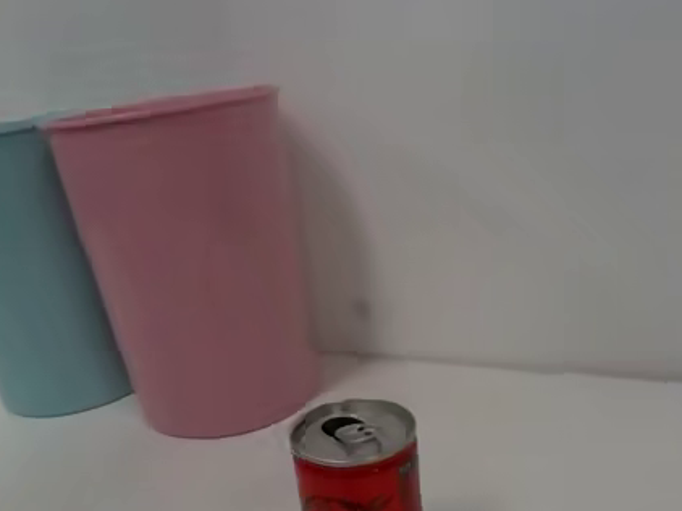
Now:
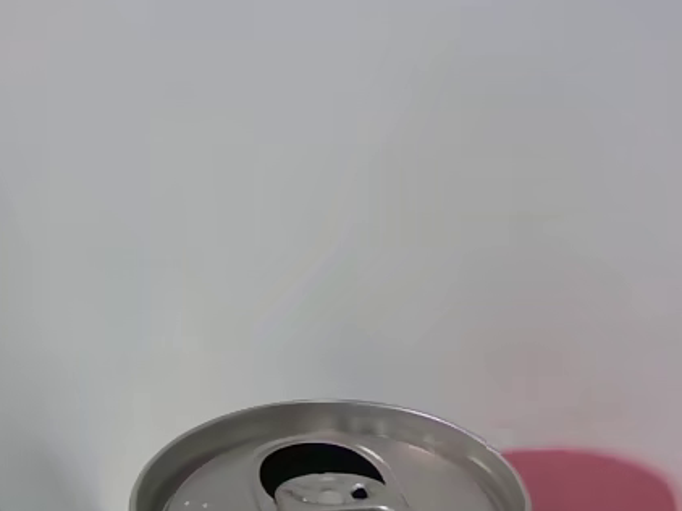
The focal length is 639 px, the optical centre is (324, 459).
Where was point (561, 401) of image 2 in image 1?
[209, 49]
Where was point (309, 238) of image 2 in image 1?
out of view
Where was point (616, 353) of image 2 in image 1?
out of view
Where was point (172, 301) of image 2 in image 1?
out of view
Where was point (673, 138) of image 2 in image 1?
out of view
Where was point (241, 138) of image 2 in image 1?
out of view
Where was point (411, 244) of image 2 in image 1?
out of view
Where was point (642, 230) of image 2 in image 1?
out of view
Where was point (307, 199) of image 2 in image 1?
out of view
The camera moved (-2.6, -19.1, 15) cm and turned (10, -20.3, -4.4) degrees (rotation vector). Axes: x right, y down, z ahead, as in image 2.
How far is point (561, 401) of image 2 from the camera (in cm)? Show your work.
In image 1: (209, 49)
Lens distortion: too large to triangulate
Depth ~ 37.6 cm
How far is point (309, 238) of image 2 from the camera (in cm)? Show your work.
In image 1: out of view, so can't triangulate
Depth ~ 46.9 cm
